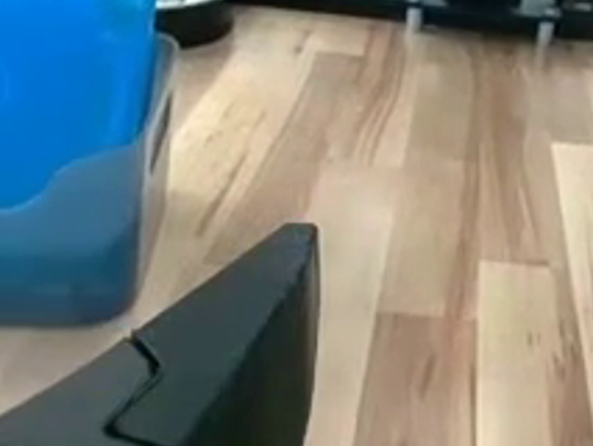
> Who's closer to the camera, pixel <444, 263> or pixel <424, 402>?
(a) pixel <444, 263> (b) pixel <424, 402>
b
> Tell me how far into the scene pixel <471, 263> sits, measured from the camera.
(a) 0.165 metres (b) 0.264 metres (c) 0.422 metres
c
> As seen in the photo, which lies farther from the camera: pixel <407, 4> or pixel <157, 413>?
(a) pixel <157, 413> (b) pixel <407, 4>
b
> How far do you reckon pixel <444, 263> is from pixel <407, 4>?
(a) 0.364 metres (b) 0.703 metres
a
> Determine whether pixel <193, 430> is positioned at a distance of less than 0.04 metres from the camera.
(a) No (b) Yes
a
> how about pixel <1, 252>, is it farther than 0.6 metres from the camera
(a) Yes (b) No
b
